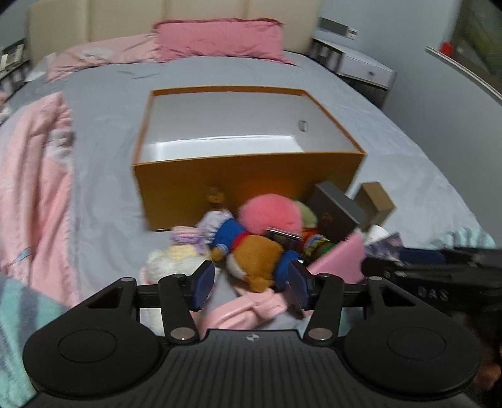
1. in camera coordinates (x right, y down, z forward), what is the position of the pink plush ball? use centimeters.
(1.4, 0.2, 27.1)
